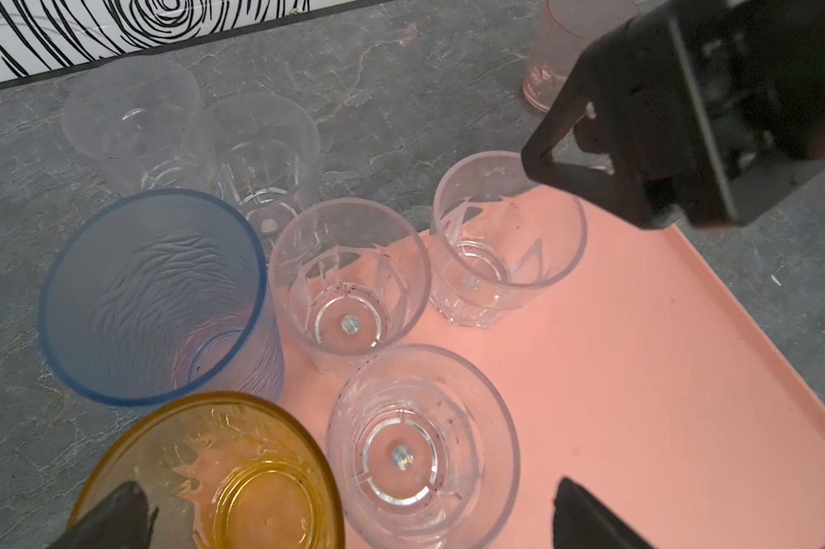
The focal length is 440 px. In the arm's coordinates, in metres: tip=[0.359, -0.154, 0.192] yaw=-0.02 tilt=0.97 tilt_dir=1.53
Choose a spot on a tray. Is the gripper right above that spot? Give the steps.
Tray: at (659, 402)
Where the gripper would land: (344, 506)
Gap right in the picture ≈ 0.211 m
Gap up in the picture ≈ 0.056 m
Picture right, in the arm's axes = (cos(yaw), sin(yaw)) = (cos(-0.02), sin(-0.02)) = (1.000, -0.020)
Picture up, in the arm's axes = (-sin(yaw), cos(yaw)) = (0.020, 1.000)
Move = gap right · picture right + gap up · picture up = 0.211 · (1.000, -0.020) + 0.056 · (0.020, 1.000) = (0.212, 0.052) m
Goal = tip + move = (0.359, -0.154) + (0.212, 0.052) = (0.571, -0.102) m
Length of the move = √(0.212² + 0.052²) = 0.218 m
Lined up (within 0.02 m)? 0.218 ≥ 0.02, so no
